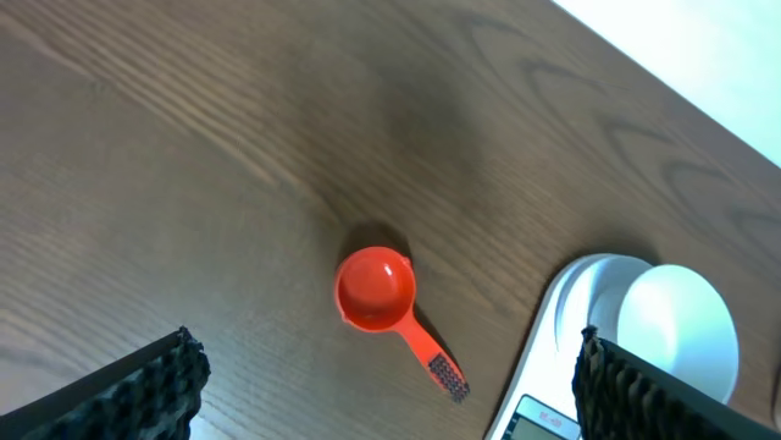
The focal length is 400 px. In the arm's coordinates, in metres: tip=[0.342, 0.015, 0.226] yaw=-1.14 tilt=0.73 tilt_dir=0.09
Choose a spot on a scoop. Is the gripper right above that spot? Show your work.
Scoop: at (375, 274)
Where the gripper would land: (306, 325)
Offset right in the picture ~ 0.052 m
Offset up in the picture ~ 0.041 m
Picture right, in the arm's axes = (cos(yaw), sin(yaw)) = (cos(-1.14), sin(-1.14)) = (0.418, -0.909)
Picture up, in the arm's axes = (-sin(yaw), cos(yaw)) = (0.909, 0.418)
Move = offset right * picture right + offset up * picture up = 0.052 * (0.418, -0.909) + 0.041 * (0.909, 0.418) = (0.059, -0.030) m
Goal = tip + move = (0.342, 0.015) + (0.059, -0.030) = (0.401, -0.015) m
Length of the move = sqrt(0.059**2 + (-0.030)**2) = 0.066 m
Lined up (within 0.02 m)? 0.066 >= 0.02, so no
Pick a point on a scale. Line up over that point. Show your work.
Scale: at (538, 414)
Where the gripper would land: (306, 325)
Offset right in the picture ~ 0.194 m
Offset up in the picture ~ -0.073 m
Picture right, in the arm's axes = (cos(yaw), sin(yaw)) = (cos(-1.14), sin(-1.14)) = (0.418, -0.909)
Picture up, in the arm's axes = (-sin(yaw), cos(yaw)) = (0.909, 0.418)
Move = offset right * picture right + offset up * picture up = 0.194 * (0.418, -0.909) + (-0.073) * (0.909, 0.418) = (0.015, -0.207) m
Goal = tip + move = (0.342, 0.015) + (0.015, -0.207) = (0.357, -0.192) m
Length of the move = sqrt(0.015**2 + (-0.207)**2) = 0.208 m
Lined up before moving (within 0.02 m)? 0.208 >= 0.02, so no
